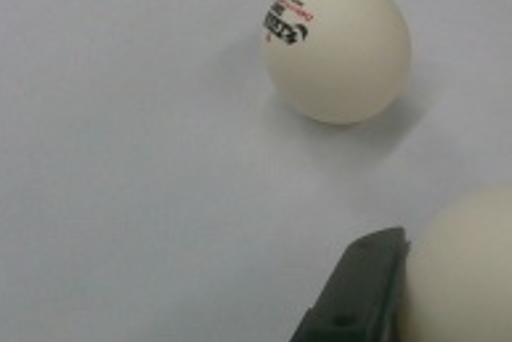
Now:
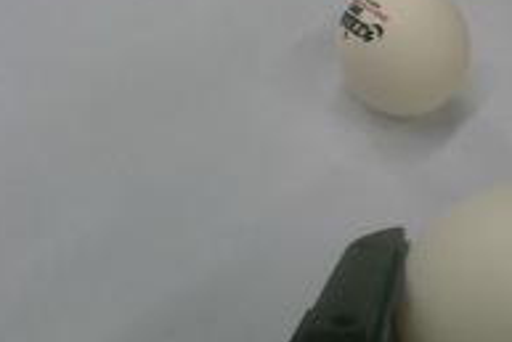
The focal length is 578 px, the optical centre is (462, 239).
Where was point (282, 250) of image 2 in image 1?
[207, 277]
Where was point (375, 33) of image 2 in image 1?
[298, 33]
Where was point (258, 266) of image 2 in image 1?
[179, 296]
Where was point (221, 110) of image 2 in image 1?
[142, 124]
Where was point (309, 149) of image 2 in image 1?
[239, 164]
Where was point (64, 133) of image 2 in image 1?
out of view
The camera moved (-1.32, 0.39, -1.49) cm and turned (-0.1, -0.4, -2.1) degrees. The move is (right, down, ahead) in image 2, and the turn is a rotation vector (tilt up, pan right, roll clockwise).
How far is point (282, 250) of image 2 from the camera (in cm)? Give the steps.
Match in image 1: (207, 277)
Lens distortion: small
With the camera's turn undone = (207, 277) rotated by (0.1, 0.4, 2.1) degrees = (211, 267)
Shift in x = 211 - 282 = -71 px
Pixels from centre = 211 - 462 = -251 px
Depth = (focal length · move right - pixels from centre · move ahead) / shift = (578 · (-1.32) - (-251) · (-1.49)) / (-71) = (-762.96 - 373.99) / (-71) = -1136.95 / (-71) = 16.0 cm
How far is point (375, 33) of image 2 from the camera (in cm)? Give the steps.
Match in image 1: (298, 33)
Lens distortion: small
With the camera's turn undone = (298, 33) rotated by (0.1, 0.4, 2.1) degrees = (310, 26)
Shift in x = 310 - 375 = -65 px
Pixels from centre = 310 - 462 = -152 px
Depth = (focal length · move right - pixels from centre · move ahead) / shift = (578 · (-1.32) - (-152) · (-1.49)) / (-65) = (-762.96 - 226.48) / (-65) = -989.44 / (-65) = 15.2 cm
